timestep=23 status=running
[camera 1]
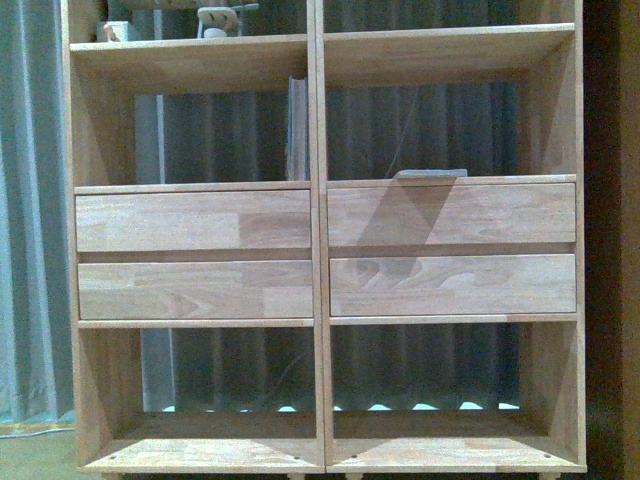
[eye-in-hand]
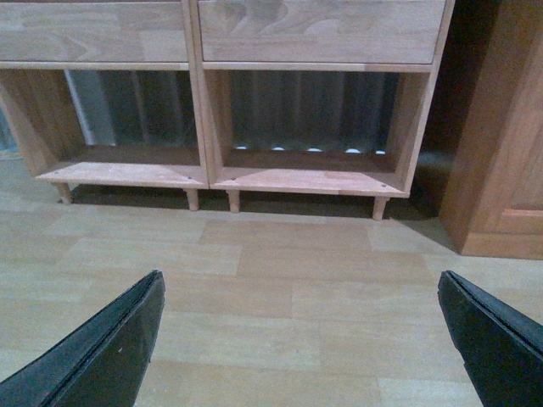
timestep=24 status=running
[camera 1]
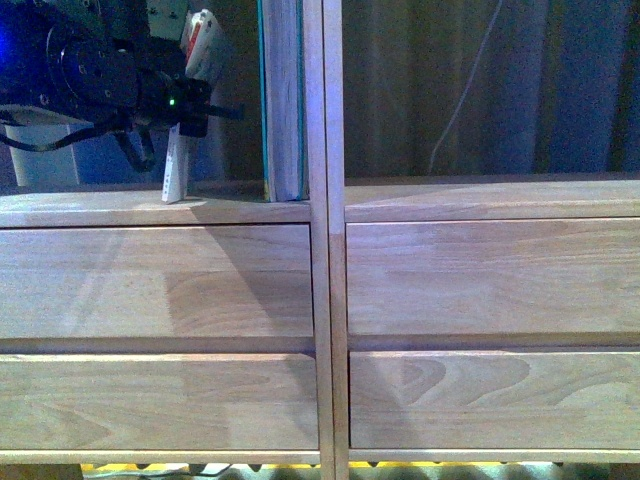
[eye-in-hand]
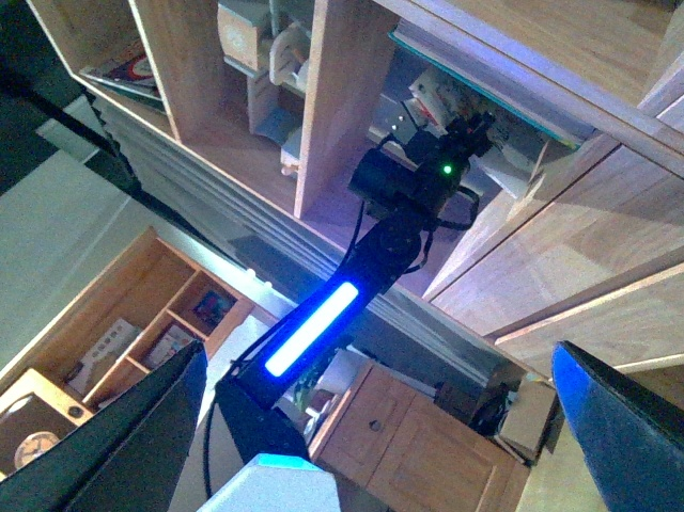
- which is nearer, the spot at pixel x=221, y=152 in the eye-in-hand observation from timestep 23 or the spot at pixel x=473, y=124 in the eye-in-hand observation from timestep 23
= spot at pixel x=473, y=124 in the eye-in-hand observation from timestep 23
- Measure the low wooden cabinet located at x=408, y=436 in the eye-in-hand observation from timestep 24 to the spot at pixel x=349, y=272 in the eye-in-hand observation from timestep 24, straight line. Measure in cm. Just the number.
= 135.3
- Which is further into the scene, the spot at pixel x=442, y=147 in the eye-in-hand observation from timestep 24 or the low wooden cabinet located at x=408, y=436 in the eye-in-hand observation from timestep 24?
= low wooden cabinet located at x=408, y=436 in the eye-in-hand observation from timestep 24
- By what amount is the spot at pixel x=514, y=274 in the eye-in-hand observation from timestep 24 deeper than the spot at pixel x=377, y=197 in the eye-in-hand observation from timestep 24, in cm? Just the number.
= 16.9
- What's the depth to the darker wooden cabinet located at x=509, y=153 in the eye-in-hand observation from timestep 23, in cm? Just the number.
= 76.5
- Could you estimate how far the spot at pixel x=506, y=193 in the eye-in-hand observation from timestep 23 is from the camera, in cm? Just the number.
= 81.9
